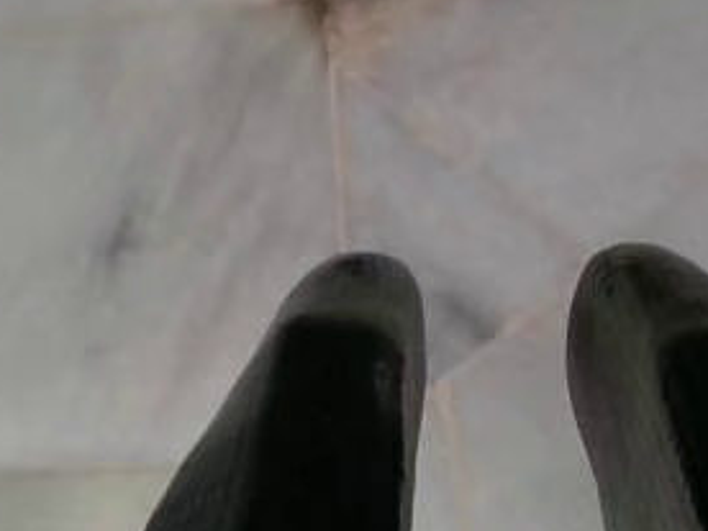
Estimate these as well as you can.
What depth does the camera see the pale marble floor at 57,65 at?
79.5 cm
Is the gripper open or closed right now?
It's open.
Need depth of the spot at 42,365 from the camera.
75.7 cm
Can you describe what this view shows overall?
Two dark, rounded gripper fingers reach in from the bottom of the view, with nothing held between them. Behind them is a pale, greyish surface with faint darker streaks and thin pinkish-tan lines, and there is a brownish patch at the top edge.
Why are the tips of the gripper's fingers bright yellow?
They aren't yellow; they're dark grey and black.
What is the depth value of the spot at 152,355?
73.9 cm
